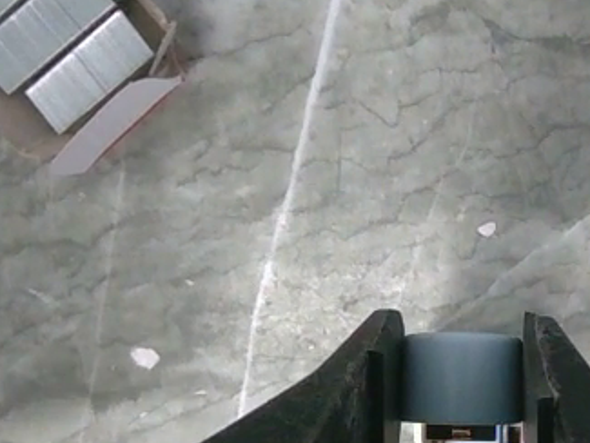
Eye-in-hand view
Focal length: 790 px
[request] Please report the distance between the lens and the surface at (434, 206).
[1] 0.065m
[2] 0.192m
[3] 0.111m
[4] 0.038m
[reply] 2
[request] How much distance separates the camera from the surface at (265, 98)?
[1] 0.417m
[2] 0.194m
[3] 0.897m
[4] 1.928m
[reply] 2
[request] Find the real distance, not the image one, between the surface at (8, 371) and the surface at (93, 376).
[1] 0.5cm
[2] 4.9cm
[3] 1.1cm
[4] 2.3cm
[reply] 4
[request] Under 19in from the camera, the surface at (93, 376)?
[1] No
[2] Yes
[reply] 2
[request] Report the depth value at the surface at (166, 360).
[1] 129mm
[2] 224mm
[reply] 2
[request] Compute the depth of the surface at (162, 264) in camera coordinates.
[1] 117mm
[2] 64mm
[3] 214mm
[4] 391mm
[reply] 3
